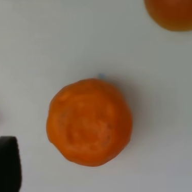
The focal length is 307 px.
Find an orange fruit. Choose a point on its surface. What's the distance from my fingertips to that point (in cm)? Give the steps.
Where the fingertips would meet: at (137, 150), depth: about 12.0 cm
Orange fruit: at (89, 122), depth: about 24.9 cm
Forward = object depth - fingertip depth = 24.9 - 12.0 = 12.9 cm
Right of the fingertips: about -3.4 cm
Down from the fingertips: about 1.1 cm
Straight-line distance = sqrt(forward^2 + right^2 + down^2) = sqrt(12.9^2 + (-3.4)^2 + 1.1^2) = 13.4 cm
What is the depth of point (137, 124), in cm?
30.1
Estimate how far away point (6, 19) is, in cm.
31.8
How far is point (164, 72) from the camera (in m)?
0.30
